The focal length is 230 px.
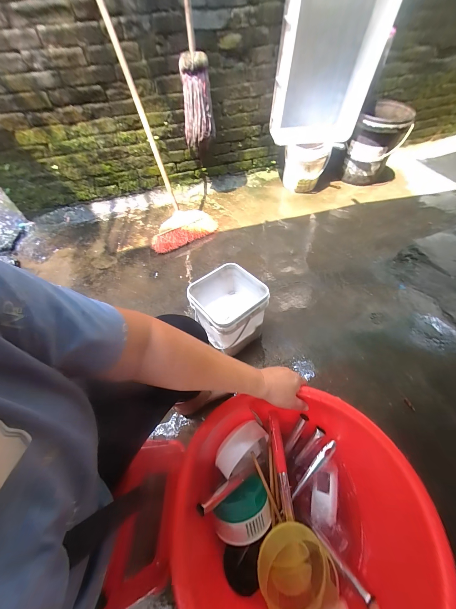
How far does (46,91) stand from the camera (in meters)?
1.013

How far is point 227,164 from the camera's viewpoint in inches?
59.07

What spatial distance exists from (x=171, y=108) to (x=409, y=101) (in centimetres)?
143.7

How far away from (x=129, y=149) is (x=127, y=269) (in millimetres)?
681

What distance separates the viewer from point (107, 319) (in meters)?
0.275

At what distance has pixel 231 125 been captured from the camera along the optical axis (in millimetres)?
1315

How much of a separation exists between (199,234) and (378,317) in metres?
0.970

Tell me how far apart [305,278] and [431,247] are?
589mm

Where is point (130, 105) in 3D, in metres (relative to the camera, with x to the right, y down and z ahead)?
(-0.453, -0.922, 1.056)

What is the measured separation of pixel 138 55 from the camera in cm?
103.7

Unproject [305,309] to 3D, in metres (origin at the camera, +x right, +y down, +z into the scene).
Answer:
(0.348, 0.023, 1.018)

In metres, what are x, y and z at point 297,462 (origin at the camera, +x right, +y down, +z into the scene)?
(0.159, 0.362, 0.521)

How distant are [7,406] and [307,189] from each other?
1.696 metres

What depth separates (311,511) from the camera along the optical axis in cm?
48.6

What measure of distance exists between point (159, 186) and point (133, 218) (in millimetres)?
266

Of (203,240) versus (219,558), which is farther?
(203,240)

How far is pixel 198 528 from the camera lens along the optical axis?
41.0 centimetres

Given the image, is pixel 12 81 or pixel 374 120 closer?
pixel 12 81

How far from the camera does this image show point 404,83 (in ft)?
4.502

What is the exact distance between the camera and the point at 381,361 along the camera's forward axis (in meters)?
0.812

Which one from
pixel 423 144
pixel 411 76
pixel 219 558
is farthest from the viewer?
pixel 423 144

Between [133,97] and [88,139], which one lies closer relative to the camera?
[133,97]

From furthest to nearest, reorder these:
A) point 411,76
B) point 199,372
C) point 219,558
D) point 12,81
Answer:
point 411,76 > point 12,81 > point 219,558 > point 199,372
